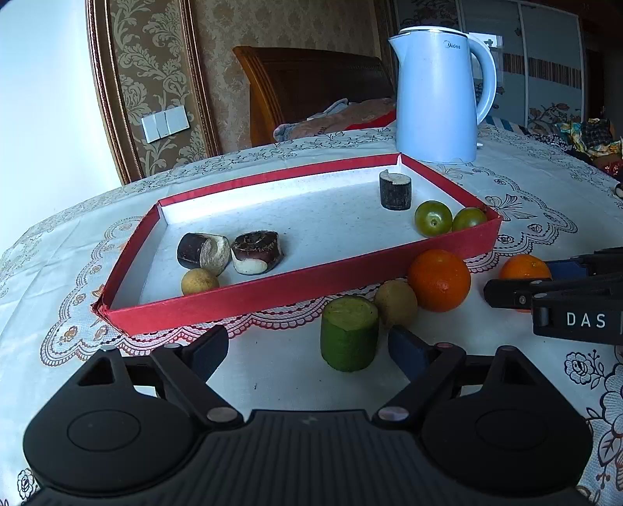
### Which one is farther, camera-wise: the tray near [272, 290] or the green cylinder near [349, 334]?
The tray

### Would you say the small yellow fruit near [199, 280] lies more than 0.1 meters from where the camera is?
Yes

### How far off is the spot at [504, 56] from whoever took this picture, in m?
2.153 meters

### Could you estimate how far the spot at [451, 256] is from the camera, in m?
0.175 meters

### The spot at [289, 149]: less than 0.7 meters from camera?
Yes

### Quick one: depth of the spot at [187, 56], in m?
0.797 meters

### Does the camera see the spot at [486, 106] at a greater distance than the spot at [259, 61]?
No

